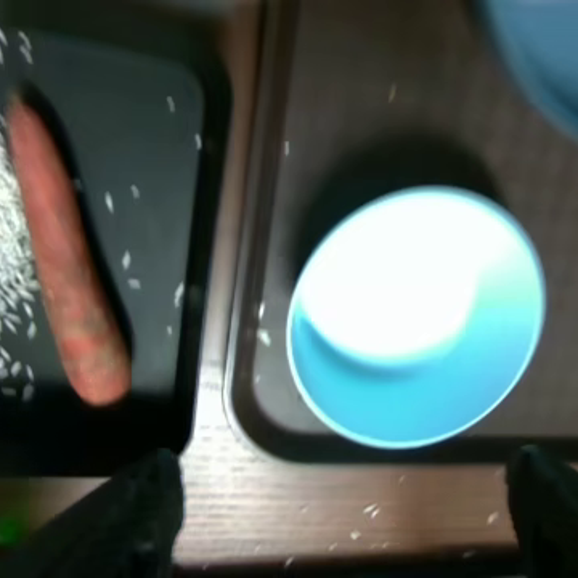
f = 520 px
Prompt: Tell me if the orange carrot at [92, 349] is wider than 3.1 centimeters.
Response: No.

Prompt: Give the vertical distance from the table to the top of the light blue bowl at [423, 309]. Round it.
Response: 4 centimeters.

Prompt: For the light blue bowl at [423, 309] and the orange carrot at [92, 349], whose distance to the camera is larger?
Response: The light blue bowl.

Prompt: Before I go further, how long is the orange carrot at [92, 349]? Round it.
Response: 13 centimeters.

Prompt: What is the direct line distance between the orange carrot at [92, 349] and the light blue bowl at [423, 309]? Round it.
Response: 16 centimeters.

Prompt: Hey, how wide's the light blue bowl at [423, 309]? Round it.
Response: 12 centimeters.

